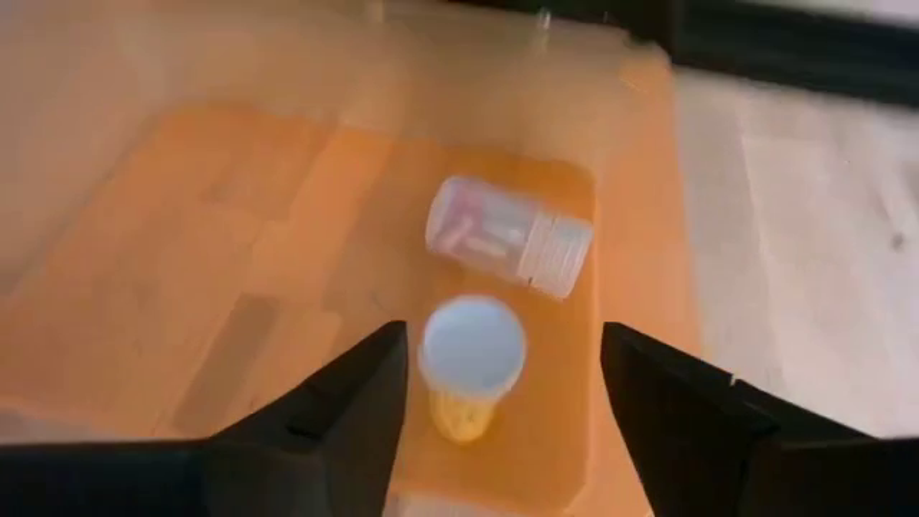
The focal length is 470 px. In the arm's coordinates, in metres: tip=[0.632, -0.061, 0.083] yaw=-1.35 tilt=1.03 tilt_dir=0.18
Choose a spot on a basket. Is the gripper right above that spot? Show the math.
Basket: pixel (188, 216)
Spot straight below the gripper: (505, 359)
Offset right in the picture ≈ -0.134 m
Offset up in the picture ≈ 0.094 m
Picture right, in the arm's axes = (cos(yaw), sin(yaw)) = (cos(-1.35), sin(-1.35)) = (0.219, -0.976)
Picture up, in the arm's axes = (-sin(yaw), cos(yaw)) = (0.976, 0.219)
Move = offset right · picture right + offset up · picture up = -0.134 · (0.219, -0.976) + 0.094 · (0.976, 0.219) = (0.062, 0.151) m
New position = tip + move = (0.632, -0.061) + (0.062, 0.151) = (0.694, 0.090) m
Distance to move = √(0.062² + 0.151²) = 0.163 m
Lined up (within 0.02 m)? 0.163 ≥ 0.02, so no
